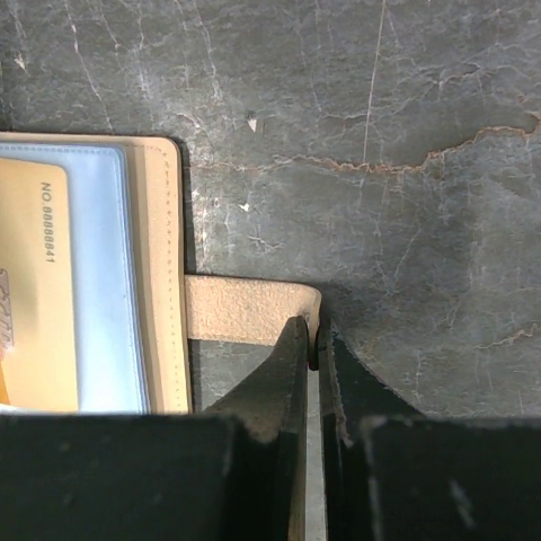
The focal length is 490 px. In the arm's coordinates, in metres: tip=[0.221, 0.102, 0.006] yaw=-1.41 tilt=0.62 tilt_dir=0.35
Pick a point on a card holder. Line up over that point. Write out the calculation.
Card holder: at (169, 259)
Going straight down, the gripper lands at: (316, 322)
Error right in the picture ≈ -0.044 m
Error up in the picture ≈ 0.020 m
Picture right, in the arm's axes = (cos(yaw), sin(yaw)) = (cos(-1.41), sin(-1.41)) = (0.160, -0.987)
Picture up, in the arm's axes = (-sin(yaw), cos(yaw)) = (0.987, 0.160)
Move = error right × picture right + error up × picture up = -0.044 × (0.160, -0.987) + 0.020 × (0.987, 0.160) = (0.013, 0.047) m
Goal = tip + move = (0.221, 0.102) + (0.013, 0.047) = (0.234, 0.149) m
Distance to move = √(0.013² + 0.047²) = 0.049 m
Lined up before moving (within 0.02 m)? 0.049 ≥ 0.02, so no
